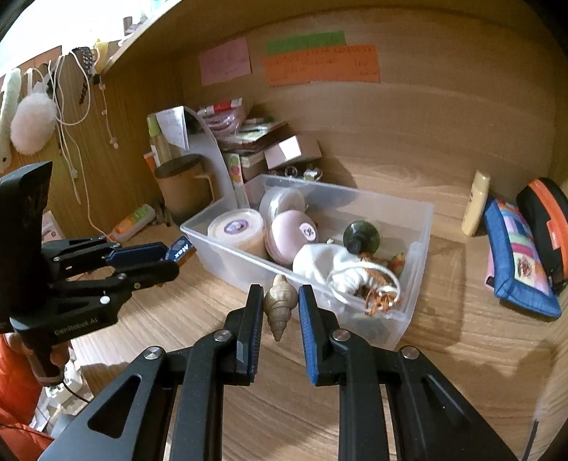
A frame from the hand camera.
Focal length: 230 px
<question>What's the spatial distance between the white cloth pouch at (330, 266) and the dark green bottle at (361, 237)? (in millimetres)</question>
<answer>46 millimetres</answer>
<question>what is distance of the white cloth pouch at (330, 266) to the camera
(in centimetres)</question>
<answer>20.2 centimetres</answer>
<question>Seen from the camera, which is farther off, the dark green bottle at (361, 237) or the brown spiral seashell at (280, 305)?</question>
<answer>The dark green bottle</answer>
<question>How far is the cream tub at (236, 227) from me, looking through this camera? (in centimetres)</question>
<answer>25.5 centimetres</answer>
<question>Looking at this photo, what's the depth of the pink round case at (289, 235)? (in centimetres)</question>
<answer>24.6 centimetres</answer>
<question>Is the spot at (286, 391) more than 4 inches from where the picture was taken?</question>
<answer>Yes</answer>
